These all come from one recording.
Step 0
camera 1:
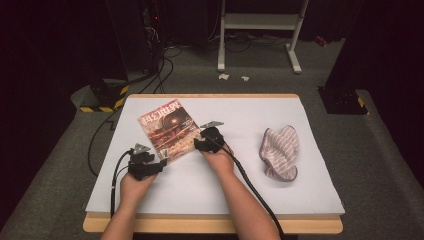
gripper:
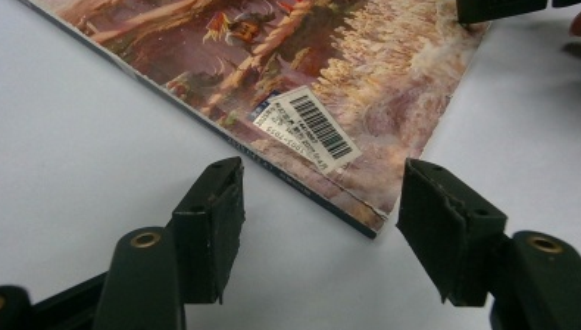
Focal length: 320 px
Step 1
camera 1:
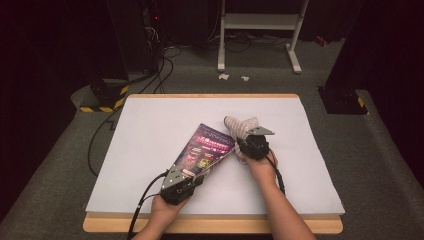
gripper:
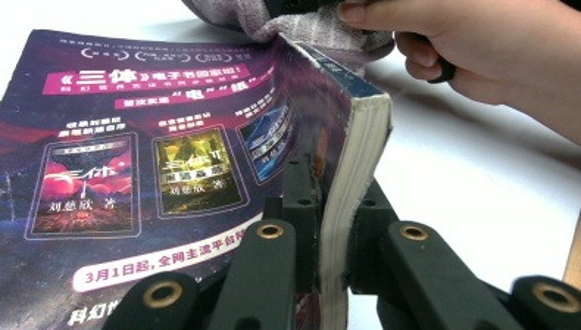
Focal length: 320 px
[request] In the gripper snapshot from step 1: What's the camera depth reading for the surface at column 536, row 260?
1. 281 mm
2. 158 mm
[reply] 2.
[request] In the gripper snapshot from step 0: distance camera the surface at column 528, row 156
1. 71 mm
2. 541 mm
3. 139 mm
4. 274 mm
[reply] 3.
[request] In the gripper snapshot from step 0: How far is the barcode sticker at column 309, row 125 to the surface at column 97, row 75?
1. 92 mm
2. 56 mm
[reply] 1.
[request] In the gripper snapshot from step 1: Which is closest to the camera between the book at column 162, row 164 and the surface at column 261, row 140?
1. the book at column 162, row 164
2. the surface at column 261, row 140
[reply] 1.
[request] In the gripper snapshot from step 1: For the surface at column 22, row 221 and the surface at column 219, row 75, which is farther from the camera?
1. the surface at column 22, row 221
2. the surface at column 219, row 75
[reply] 2.
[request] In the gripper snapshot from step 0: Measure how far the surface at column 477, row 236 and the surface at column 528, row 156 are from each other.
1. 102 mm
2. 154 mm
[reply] 1.
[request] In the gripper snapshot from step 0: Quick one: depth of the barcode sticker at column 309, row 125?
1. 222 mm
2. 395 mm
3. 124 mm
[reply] 3.
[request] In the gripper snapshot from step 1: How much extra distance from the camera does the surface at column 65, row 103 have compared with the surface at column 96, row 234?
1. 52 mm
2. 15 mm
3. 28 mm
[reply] 1.
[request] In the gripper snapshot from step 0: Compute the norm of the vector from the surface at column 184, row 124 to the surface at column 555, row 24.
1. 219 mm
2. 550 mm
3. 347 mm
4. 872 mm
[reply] 1.
